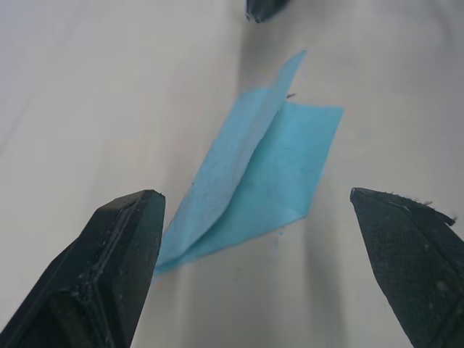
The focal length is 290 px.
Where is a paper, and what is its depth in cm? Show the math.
Location: (255, 184)
Endpoints: (209, 151), (309, 204)
Size in the image = √((309 − 209)² + (204 − 151)²) = 113 px
True size ≈ 6.9 cm
Distance from the camera = focal length × true size ÷ size in the image = 290 × 6.9 ÷ 113 = 17.7 cm
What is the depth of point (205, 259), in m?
0.15
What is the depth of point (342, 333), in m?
0.13
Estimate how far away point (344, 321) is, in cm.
13.5
